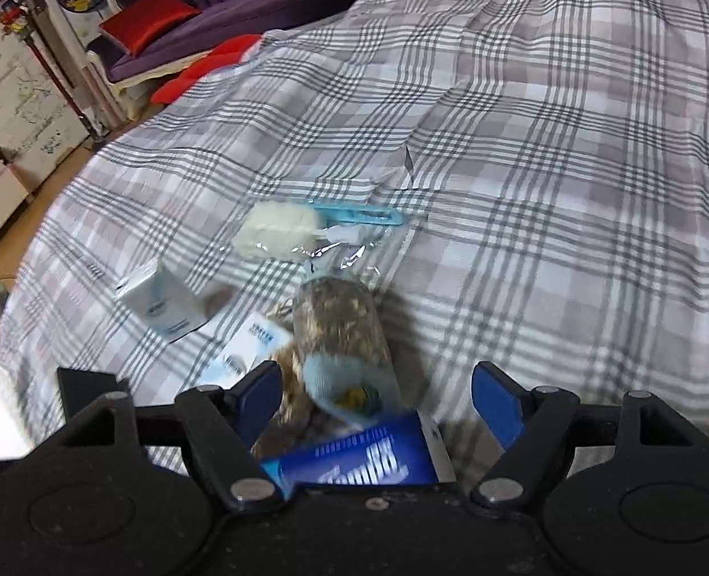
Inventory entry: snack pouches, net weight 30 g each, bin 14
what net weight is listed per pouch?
30 g

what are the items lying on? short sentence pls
They're lying on a plaid fabric cover.

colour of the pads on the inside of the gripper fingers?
Dark blue

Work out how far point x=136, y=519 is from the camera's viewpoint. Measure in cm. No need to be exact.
about 5 cm

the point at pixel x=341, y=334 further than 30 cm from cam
no

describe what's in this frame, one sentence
A black gripper with blue pads is over a bed-like surface holding a few small packaged items, including a clear bag of brown contents, a blue box, a small white box and a clear packet with a light blue handled item, with a purple seat in the background.

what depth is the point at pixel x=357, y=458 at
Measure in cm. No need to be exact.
about 19 cm

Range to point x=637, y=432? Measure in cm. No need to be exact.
about 7 cm

